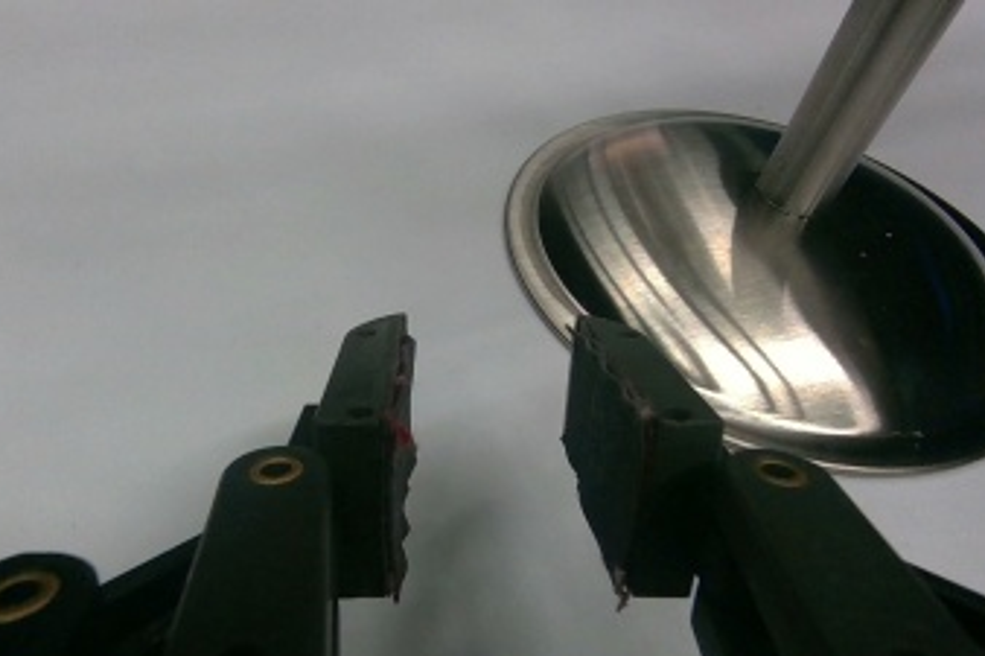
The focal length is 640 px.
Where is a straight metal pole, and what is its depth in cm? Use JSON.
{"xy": [846, 100], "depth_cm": 14.5}
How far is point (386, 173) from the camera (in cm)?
19.8
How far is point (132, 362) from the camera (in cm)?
14.4
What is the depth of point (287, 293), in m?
0.162
